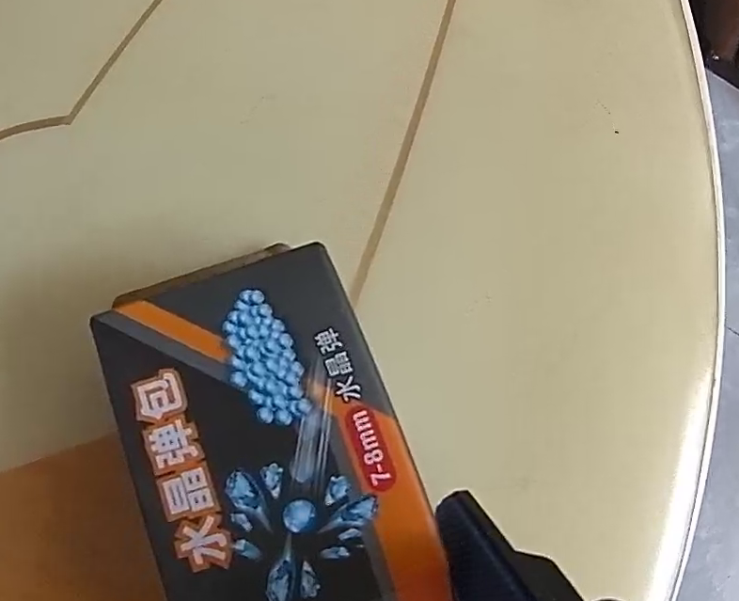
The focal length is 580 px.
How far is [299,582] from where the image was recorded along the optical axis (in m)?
0.093

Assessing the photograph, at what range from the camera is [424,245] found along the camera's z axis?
6.10 inches

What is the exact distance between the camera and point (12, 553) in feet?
0.356

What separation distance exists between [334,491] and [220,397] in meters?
0.028

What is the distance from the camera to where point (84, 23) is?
0.175 m

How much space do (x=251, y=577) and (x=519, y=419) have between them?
7.8cm

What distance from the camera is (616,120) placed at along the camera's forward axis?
0.187 m

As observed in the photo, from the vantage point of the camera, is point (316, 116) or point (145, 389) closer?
point (145, 389)

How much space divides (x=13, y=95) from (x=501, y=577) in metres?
0.196

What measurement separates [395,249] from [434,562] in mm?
82

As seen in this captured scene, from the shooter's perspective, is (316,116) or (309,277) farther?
(316,116)

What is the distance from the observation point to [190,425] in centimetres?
10.1

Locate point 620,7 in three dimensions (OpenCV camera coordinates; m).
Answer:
(0.120, -0.128, 0.218)

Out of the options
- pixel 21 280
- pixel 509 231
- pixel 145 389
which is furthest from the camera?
pixel 509 231

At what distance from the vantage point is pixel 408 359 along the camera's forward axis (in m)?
0.142

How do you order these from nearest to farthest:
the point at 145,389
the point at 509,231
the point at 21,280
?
the point at 145,389
the point at 21,280
the point at 509,231

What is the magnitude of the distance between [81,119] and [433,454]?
0.463 feet

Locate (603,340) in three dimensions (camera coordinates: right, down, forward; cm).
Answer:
(6.6, 1.0, 15.3)

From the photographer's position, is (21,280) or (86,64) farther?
(86,64)

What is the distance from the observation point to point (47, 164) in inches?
5.90

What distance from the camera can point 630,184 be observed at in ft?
0.577

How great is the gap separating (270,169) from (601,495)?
0.125m

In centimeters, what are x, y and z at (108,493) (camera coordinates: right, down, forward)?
(-5.9, 4.5, 11.9)
